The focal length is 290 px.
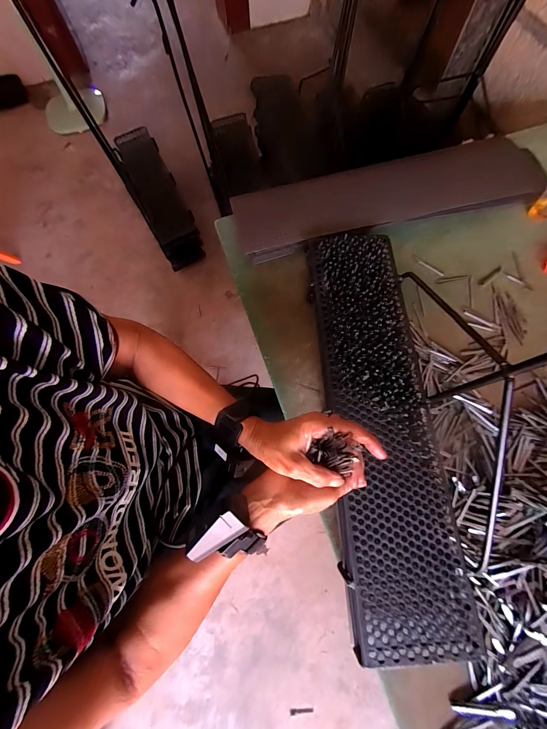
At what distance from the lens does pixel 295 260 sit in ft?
1.919

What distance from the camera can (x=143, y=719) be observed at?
81.2 cm

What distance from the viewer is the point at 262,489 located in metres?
0.320

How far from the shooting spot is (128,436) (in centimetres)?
32.4

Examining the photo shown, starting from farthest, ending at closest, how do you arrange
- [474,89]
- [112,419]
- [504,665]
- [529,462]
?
[474,89]
[529,462]
[504,665]
[112,419]

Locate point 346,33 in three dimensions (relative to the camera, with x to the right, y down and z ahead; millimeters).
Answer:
(226, -1027, 897)

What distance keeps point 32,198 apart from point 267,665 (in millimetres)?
2000

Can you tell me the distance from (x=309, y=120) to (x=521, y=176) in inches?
31.30

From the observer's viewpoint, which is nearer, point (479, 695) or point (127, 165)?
point (479, 695)

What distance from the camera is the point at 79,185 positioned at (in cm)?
135.2

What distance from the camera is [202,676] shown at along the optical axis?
2.745 feet

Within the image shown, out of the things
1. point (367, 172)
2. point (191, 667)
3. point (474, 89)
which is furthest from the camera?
point (474, 89)

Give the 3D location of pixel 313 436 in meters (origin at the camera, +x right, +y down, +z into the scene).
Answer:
(0.041, 0.075, 0.301)

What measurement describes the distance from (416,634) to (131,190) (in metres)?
1.419

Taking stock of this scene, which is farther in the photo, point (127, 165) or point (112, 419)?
point (127, 165)

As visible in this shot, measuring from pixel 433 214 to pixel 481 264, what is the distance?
0.471 feet

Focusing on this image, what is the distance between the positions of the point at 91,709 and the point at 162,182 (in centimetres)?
133.1

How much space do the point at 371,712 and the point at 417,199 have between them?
1.301 metres

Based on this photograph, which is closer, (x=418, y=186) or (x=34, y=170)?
(x=418, y=186)

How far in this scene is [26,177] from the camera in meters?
1.336

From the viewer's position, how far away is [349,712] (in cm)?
79.0

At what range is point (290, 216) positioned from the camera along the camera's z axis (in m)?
0.581

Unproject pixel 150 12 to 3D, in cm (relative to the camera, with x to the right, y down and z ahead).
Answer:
(-67.8, -194.3, 159.7)
